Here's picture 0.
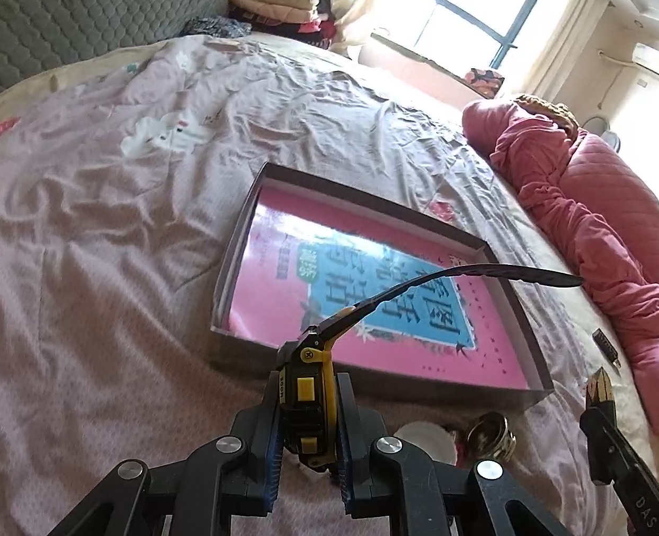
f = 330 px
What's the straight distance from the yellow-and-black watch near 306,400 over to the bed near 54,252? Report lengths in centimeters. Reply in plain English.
It's about 23.3 cm.

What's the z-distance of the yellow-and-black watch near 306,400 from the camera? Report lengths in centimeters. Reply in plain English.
It's 8.4 cm away.

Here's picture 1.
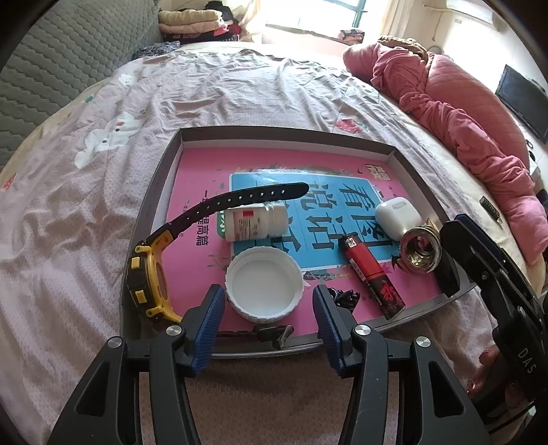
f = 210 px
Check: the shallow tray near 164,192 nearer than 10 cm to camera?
Nope

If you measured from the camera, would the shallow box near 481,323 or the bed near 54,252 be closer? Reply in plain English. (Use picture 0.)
The bed is closer to the camera.

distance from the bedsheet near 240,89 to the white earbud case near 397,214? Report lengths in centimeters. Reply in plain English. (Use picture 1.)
I'd say 38.3 cm.

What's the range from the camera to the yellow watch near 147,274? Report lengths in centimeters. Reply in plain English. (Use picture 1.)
The depth is 9.5 cm.

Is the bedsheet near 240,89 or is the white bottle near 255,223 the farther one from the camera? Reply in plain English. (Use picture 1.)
The bedsheet sits farther back.

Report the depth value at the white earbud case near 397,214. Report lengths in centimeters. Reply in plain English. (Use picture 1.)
17.9 cm or so.

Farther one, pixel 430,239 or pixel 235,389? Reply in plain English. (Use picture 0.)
That would be pixel 430,239.

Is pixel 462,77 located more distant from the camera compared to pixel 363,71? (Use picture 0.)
Yep

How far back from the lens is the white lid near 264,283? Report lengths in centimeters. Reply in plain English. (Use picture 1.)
About 13.1 cm from the camera.

